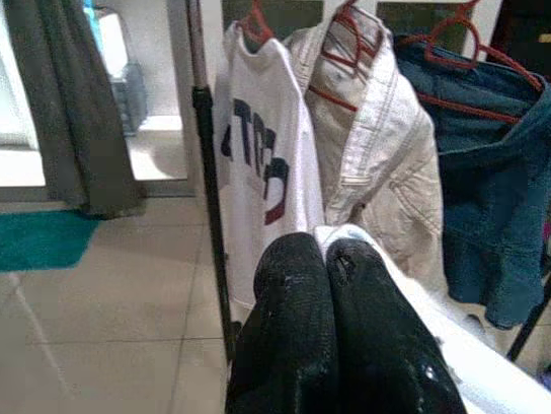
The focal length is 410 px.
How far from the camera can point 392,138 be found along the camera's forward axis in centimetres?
51.0

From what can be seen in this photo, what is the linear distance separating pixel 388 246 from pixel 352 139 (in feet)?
0.58

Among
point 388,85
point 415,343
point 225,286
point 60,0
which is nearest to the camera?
point 415,343

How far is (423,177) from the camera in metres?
0.52

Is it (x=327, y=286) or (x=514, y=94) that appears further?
(x=514, y=94)

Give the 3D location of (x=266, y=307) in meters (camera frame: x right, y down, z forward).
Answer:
(-0.001, 0.017, 0.067)

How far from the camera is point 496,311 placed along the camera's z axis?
58.0 centimetres

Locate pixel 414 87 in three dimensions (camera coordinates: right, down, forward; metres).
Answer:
(0.213, -0.181, 0.627)

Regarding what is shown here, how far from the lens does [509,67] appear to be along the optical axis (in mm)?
527

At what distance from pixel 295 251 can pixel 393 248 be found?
545 mm

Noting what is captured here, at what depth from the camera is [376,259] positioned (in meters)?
0.08

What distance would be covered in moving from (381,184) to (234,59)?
28.5 centimetres

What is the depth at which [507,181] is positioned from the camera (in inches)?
22.10

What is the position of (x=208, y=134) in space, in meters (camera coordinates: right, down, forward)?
(-0.099, -0.107, 0.618)

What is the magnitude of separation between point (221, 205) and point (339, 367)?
655 millimetres

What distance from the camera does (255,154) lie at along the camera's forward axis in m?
0.60

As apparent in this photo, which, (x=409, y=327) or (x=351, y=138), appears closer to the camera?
(x=409, y=327)

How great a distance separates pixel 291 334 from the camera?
0.06 meters

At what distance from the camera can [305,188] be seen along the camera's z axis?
1.569 ft

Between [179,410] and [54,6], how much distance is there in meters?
1.09

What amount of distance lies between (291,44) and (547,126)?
364 mm

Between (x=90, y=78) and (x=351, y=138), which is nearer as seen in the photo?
(x=351, y=138)

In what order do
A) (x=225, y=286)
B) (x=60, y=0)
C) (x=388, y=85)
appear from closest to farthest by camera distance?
(x=388, y=85), (x=225, y=286), (x=60, y=0)
